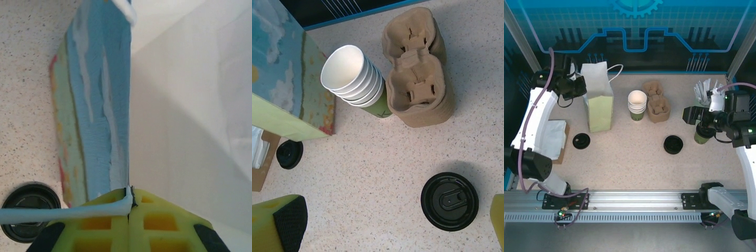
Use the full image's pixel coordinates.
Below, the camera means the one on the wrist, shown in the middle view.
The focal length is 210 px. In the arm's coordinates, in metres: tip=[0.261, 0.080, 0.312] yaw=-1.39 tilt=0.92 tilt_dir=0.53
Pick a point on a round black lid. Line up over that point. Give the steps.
Round black lid: pixel (449, 201)
Where the gripper would land: (468, 209)
Error right in the picture ≈ -0.029 m
Error up in the picture ≈ 0.011 m
Picture right, in the arm's axes = (cos(yaw), sin(yaw)) = (cos(-1.39), sin(-1.39)) = (0.180, -0.984)
Picture up, in the arm's axes = (-sin(yaw), cos(yaw)) = (0.984, 0.180)
Move = error right * picture right + error up * picture up = -0.029 * (0.180, -0.984) + 0.011 * (0.984, 0.180) = (0.006, 0.031) m
Target = tip + move = (0.261, 0.080) + (0.006, 0.031) = (0.267, 0.111) m
Length of the move = sqrt(0.006^2 + 0.031^2) = 0.032 m
Lined up before moving (within 0.02 m)? 0.032 >= 0.02, so no
